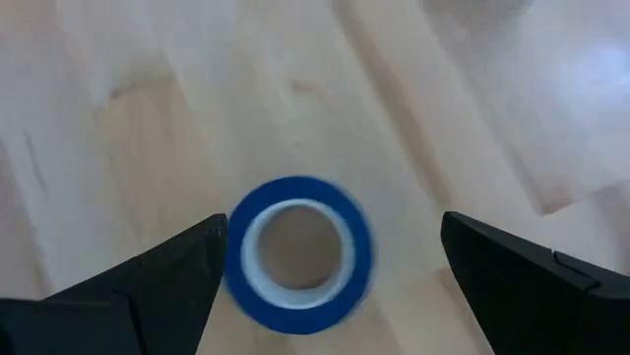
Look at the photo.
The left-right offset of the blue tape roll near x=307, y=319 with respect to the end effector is 1.3 cm left.
